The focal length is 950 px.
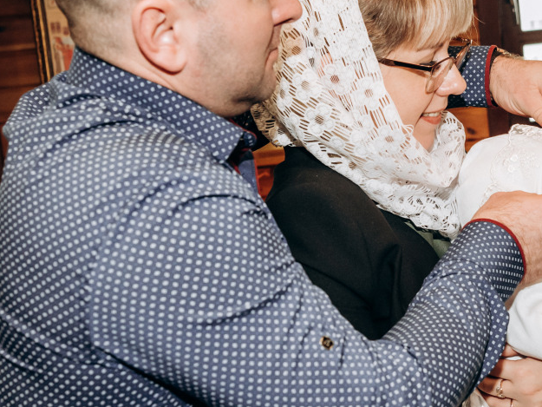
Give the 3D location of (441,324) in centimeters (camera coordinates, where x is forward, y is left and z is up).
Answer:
(94, -17, -12)

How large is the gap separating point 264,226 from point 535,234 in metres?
0.35

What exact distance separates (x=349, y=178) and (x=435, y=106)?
0.56ft

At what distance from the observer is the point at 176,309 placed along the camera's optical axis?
0.88 meters

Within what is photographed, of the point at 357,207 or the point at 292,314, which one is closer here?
the point at 292,314

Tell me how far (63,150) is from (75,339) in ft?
0.60

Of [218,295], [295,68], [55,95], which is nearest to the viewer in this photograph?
[218,295]

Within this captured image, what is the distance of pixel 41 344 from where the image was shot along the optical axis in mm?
962

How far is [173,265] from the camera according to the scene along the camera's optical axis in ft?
2.87

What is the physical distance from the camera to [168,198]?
891 mm

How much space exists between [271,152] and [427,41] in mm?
2545

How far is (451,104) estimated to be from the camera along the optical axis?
5.17 feet

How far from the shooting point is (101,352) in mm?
944

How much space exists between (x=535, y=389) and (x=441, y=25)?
56 centimetres

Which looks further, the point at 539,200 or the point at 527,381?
the point at 527,381

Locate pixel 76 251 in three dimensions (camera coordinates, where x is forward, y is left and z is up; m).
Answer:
(0.91, 0.18, -0.04)

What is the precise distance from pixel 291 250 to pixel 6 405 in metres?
0.37

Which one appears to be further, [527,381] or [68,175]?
[527,381]

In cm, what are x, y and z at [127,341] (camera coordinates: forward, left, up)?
(91, 13, -13)

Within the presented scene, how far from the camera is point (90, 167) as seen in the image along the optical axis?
3.03 feet

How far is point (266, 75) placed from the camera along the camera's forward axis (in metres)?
1.07

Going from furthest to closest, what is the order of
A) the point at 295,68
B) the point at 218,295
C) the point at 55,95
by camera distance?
the point at 295,68 > the point at 55,95 > the point at 218,295

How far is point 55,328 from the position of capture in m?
0.94
